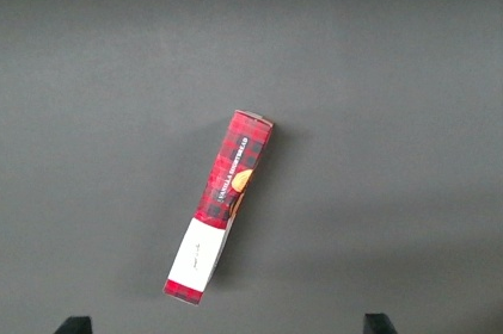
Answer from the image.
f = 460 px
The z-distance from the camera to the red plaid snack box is 19 inches.
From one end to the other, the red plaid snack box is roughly 9 inches.
